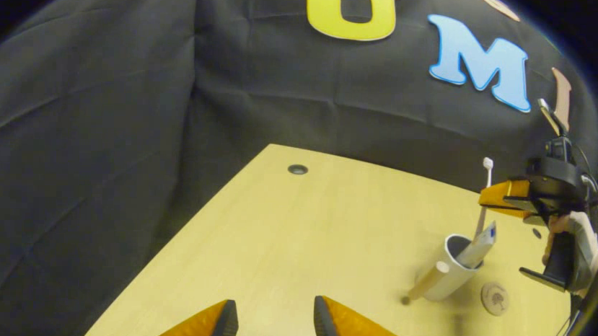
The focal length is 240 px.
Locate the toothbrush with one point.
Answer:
(489, 165)

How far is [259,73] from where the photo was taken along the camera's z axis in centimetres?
82.0

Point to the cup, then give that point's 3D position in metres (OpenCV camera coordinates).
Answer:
(453,267), at (0.242, 0.154, 0.263)

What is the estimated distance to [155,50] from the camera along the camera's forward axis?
637 mm

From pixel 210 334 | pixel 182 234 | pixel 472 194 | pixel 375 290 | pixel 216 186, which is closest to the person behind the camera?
pixel 210 334

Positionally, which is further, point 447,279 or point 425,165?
point 425,165

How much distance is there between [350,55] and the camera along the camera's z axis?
0.712m

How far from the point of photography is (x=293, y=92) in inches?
32.29

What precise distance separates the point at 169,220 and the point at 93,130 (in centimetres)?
61.7

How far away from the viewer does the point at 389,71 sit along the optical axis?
0.696m

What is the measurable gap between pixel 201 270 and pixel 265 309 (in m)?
0.141

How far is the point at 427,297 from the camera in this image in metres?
0.305

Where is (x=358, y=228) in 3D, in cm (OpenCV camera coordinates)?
(13.6, 14.9, 49.1)

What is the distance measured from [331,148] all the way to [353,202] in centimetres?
32.9

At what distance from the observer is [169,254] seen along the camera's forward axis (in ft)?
1.179

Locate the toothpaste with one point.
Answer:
(479, 247)

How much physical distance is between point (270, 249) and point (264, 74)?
2.365 feet

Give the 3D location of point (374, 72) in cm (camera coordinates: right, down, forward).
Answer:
(26.5, -38.5, 71.2)

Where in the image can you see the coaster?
(494, 297)

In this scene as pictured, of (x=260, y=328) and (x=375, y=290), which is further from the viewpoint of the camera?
(x=375, y=290)

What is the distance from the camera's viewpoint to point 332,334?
0.085m

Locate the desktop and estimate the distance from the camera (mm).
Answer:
(304, 245), 428 mm
